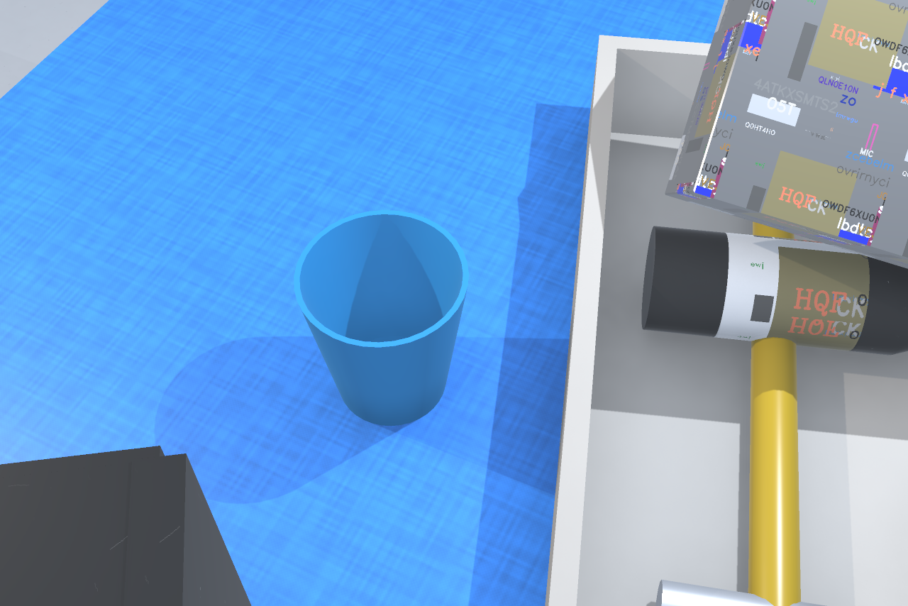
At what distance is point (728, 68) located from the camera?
0.516 m

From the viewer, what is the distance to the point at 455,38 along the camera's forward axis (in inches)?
31.54

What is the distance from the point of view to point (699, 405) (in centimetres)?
60.4

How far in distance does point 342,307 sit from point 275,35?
0.297 m

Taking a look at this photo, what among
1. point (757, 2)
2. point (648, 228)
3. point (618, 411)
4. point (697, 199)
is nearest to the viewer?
point (757, 2)

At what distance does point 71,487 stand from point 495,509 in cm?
32.8

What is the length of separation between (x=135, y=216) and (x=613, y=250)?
30.8 cm

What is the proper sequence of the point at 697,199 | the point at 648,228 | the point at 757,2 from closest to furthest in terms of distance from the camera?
the point at 757,2 < the point at 697,199 < the point at 648,228

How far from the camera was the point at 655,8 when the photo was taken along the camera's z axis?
2.689 feet

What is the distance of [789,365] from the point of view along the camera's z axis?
0.590m

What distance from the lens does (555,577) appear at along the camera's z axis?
18.43 inches

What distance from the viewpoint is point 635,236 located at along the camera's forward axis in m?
0.679

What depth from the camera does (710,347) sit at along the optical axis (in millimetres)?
627

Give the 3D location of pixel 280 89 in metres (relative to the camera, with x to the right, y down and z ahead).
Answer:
(-0.124, -0.153, 0.770)

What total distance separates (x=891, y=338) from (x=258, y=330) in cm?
35.9

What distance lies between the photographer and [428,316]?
61.1cm

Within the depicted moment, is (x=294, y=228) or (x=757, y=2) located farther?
(x=294, y=228)

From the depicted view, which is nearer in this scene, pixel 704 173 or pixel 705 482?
pixel 704 173

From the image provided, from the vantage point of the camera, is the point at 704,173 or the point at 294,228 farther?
the point at 294,228

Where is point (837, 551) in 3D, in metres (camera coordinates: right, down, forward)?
(0.196, 0.127, 0.550)

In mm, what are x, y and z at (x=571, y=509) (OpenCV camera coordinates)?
(53, 93, 487)

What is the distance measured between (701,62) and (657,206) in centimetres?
9.4

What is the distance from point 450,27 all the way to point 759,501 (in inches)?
17.10
